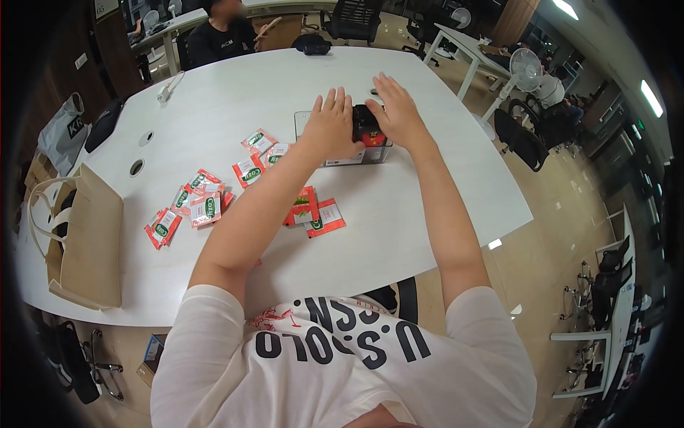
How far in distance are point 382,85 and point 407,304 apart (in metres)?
0.513

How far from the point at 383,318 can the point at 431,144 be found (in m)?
0.307

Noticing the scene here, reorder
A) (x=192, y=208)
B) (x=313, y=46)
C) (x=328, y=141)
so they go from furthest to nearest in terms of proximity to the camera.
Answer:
(x=313, y=46) → (x=192, y=208) → (x=328, y=141)

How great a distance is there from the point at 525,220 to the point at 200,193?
90.3 cm

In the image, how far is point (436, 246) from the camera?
37.6 cm

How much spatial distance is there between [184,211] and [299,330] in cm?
34.0

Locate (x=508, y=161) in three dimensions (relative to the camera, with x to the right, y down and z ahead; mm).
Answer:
(1411, -444, 1471)

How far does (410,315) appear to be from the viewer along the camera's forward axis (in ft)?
1.649

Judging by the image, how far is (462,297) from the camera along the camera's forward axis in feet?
0.931

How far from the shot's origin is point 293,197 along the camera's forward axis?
1.043ft

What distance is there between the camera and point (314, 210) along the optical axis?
42.1cm

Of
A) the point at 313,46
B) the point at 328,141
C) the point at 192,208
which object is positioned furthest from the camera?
the point at 313,46

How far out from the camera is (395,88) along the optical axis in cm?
38.2

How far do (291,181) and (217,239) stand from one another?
137mm

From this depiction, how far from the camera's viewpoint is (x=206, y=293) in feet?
0.708

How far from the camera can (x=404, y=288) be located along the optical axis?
521 mm

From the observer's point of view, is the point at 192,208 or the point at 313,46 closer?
the point at 192,208

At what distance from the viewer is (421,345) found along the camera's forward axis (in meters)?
0.238

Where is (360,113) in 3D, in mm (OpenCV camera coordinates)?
(31, -213, 433)

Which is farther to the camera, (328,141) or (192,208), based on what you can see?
(192,208)

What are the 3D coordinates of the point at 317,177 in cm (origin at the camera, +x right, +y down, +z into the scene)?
(-6.4, -7.7, 48.0)

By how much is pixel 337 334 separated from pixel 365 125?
390 millimetres
